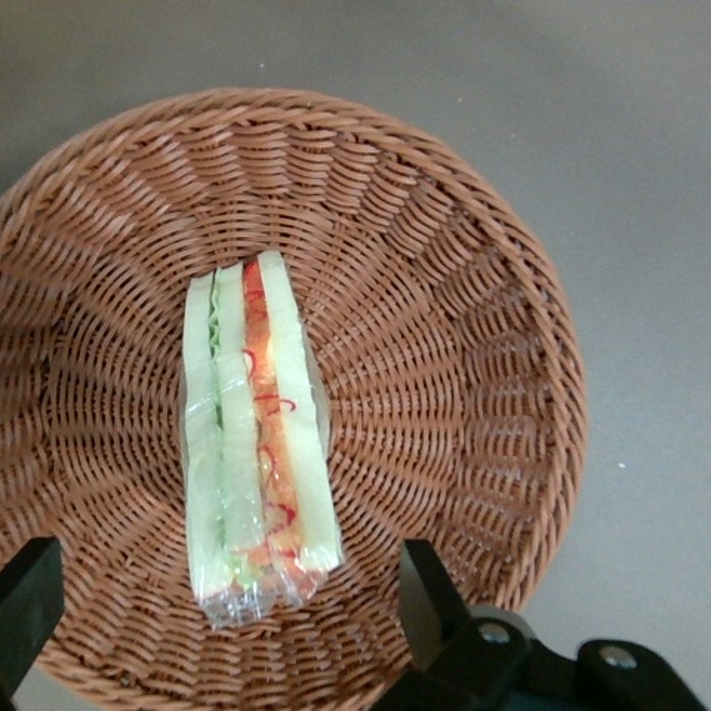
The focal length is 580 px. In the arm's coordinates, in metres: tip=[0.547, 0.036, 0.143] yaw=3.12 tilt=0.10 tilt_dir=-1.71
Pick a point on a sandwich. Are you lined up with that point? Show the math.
Sandwich: at (249, 439)
Where the gripper would land: (238, 526)
Offset right in the picture ≈ 0.002 m
Offset up in the picture ≈ 0.024 m
Picture right, in the arm's axes = (cos(yaw), sin(yaw)) = (cos(3.12), sin(3.12)) = (-1.000, 0.022)
Picture up, in the arm's axes = (-sin(yaw), cos(yaw)) = (-0.022, -1.000)
Move = offset right × picture right + offset up × picture up = 0.002 × (-1.000, 0.022) + 0.024 × (-0.022, -1.000) = (-0.003, -0.024) m
New position = tip + move = (0.547, 0.036) + (-0.003, -0.024) = (0.544, 0.012) m
Length of the move = √((-0.003)² + (-0.024)²) = 0.024 m
Lined up (within 0.02 m)? 0.024 ≥ 0.02, so no
